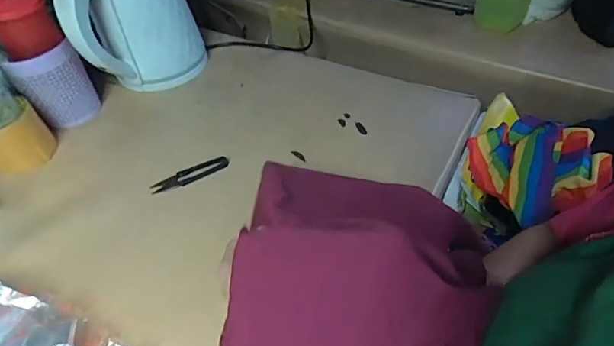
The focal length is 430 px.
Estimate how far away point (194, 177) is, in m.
0.573
